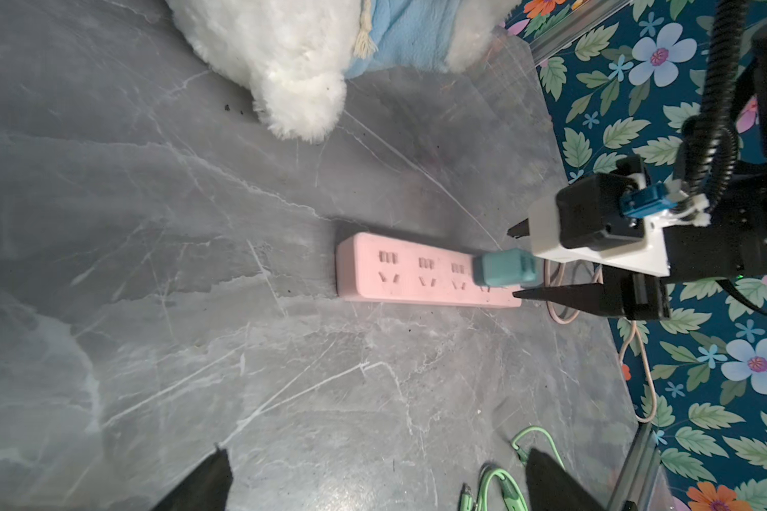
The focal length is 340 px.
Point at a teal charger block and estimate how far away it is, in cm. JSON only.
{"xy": [503, 269], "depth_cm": 30.6}
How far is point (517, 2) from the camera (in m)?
0.318
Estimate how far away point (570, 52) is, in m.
0.667
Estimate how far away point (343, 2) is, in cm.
19.3
